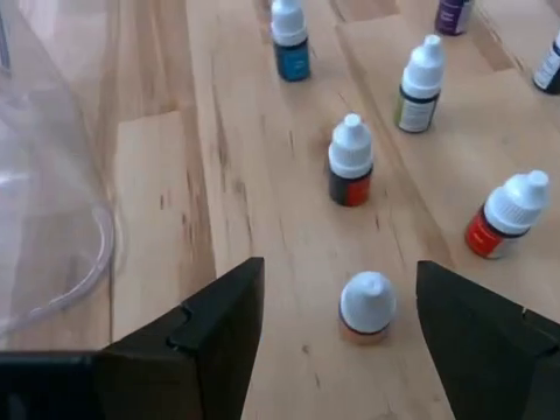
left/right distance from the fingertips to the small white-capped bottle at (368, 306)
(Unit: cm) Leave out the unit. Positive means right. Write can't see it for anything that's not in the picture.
0.6
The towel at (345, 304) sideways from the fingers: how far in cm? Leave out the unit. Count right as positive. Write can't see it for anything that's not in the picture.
can't see it
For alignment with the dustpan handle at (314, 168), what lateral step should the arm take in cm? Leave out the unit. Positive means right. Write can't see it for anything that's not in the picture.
can't see it
